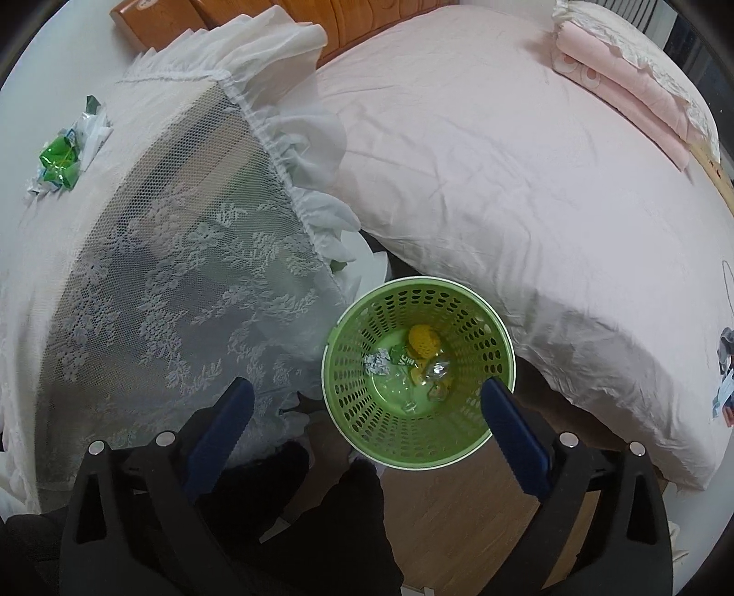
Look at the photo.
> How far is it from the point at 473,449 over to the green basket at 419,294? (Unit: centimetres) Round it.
roughly 24 cm
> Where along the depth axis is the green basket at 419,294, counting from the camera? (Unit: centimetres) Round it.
roughly 43 cm
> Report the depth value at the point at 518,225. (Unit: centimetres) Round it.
roughly 42 cm
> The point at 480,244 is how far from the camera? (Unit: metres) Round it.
roughly 0.44 m
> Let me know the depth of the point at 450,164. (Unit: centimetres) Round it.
roughly 47 cm
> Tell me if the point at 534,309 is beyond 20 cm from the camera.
yes
